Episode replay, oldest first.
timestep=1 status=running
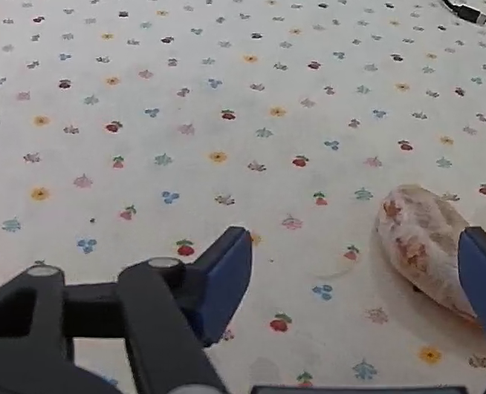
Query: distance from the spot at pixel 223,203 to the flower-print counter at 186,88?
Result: 86mm.
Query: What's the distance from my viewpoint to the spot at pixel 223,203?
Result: 229mm.
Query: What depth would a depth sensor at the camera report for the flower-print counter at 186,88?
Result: 287mm.
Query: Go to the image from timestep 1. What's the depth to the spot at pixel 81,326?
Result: 102mm.
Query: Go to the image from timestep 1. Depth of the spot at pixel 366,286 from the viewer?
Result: 203mm.
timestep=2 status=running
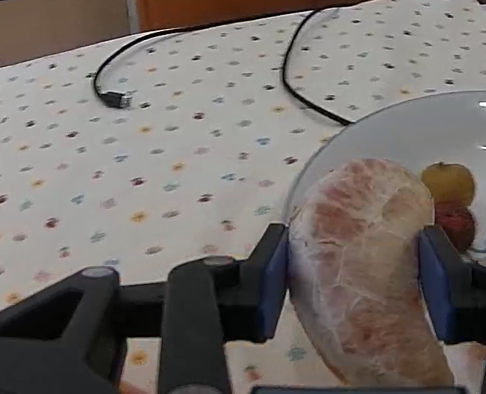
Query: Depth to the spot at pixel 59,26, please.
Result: 1538mm.
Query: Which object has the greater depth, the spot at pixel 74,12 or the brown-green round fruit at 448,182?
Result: The spot at pixel 74,12.
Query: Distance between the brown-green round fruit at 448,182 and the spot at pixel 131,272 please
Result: 156mm.
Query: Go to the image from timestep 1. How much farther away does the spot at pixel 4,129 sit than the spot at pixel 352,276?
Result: 42mm.
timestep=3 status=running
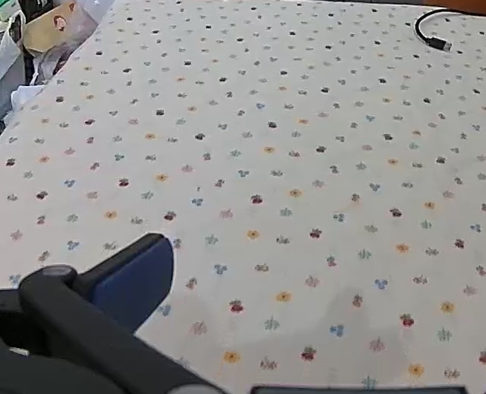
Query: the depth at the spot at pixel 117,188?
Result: 362mm.
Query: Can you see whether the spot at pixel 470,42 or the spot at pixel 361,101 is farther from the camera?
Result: The spot at pixel 470,42.
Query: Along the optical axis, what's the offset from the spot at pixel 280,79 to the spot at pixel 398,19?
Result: 117mm.
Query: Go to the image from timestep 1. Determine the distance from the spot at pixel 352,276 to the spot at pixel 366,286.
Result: 7mm.
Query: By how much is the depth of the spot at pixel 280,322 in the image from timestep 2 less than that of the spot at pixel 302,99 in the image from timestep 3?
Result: 219mm.
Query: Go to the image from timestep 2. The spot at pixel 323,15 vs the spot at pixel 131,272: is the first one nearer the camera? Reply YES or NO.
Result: NO.
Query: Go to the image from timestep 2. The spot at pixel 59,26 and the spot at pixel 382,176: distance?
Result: 1578mm.
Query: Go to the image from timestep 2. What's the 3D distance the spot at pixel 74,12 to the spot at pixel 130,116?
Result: 1313mm.
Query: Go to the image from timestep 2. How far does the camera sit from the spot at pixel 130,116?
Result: 376mm.
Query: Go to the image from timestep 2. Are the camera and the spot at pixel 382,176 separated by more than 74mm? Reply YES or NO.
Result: YES.
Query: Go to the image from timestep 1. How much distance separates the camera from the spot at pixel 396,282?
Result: 204mm.
